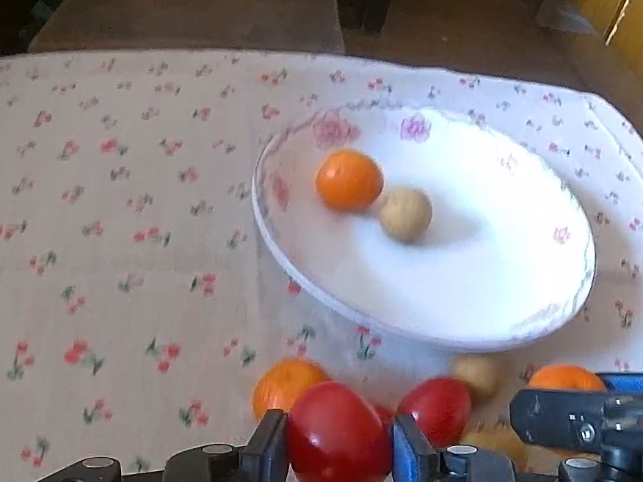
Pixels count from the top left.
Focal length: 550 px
What's the small brown round fruit seen at <404, 214>'s width (cm)? Round it.
The small brown round fruit seen at <404, 214>: about 3 cm.

Is the red tomato seen at <440, 403> nearer to the camera than the small brown round fruit seen at <404, 214>, or the other way round?
The red tomato is the nearer one.

What is the distance between the camera and the cherry-print cloth (cm)? Round it.
25 cm from the camera.

distance from camera to the white flowered plate (cm)? Round it.
About 30 cm.

